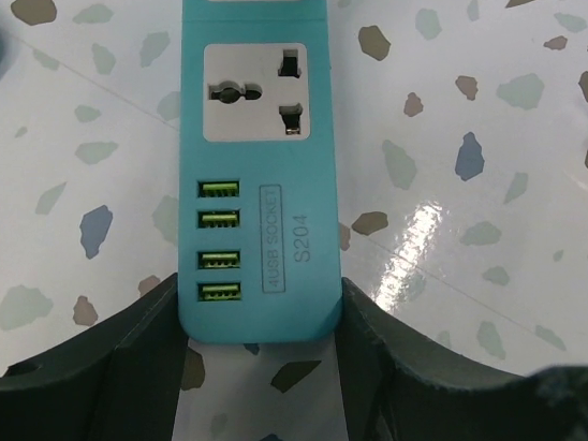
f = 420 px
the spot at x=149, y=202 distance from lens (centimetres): 15.6
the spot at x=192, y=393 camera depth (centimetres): 14.6
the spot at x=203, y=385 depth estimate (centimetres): 14.7
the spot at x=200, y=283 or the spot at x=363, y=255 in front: spot at x=200, y=283
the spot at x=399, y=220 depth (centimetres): 16.0
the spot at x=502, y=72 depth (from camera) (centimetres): 17.2
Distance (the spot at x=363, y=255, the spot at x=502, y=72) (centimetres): 9.6
